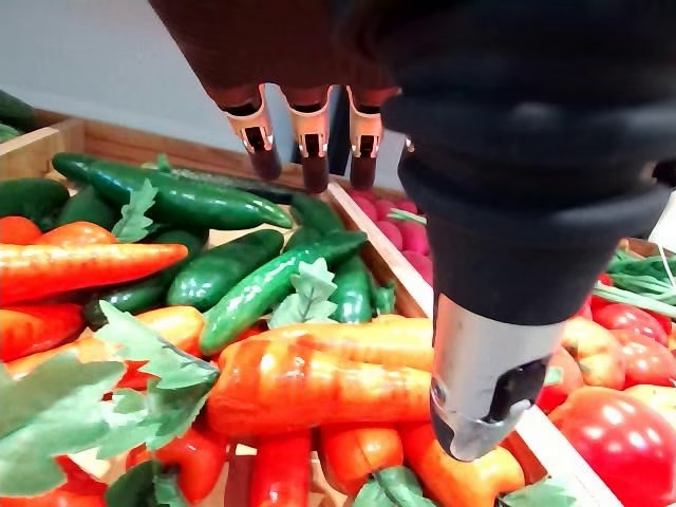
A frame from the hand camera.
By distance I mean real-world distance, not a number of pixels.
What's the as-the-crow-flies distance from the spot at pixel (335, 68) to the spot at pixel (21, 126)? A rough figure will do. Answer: about 483 millimetres
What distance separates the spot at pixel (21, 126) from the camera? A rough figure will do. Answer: about 365 millimetres
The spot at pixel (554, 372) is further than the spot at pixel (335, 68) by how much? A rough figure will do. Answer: about 116 millimetres
